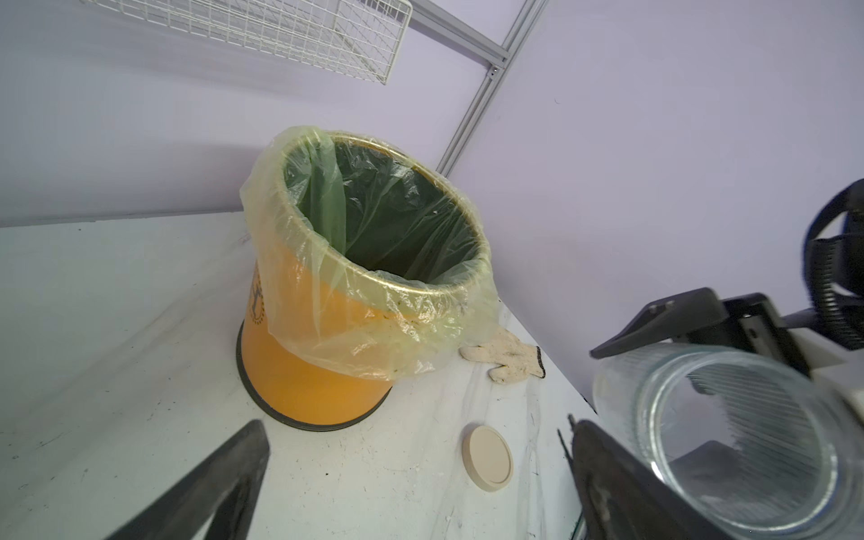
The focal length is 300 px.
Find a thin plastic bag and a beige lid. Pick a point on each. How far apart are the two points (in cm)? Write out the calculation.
Thin plastic bag: pixel (370, 242), depth ~ 46.0 cm
Beige lid: pixel (487, 458), depth ~ 45.7 cm
Offset in the image plane ~ 35.2 cm
Depth offset = 46.0 - 45.7 = 0.3 cm
Distance = sqrt(offset in the image plane**2 + depth offset**2) = sqrt(35.2**2 + 0.3**2) = 35.2 cm
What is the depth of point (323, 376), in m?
0.308
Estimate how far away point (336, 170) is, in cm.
34.7
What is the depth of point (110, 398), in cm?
31.5
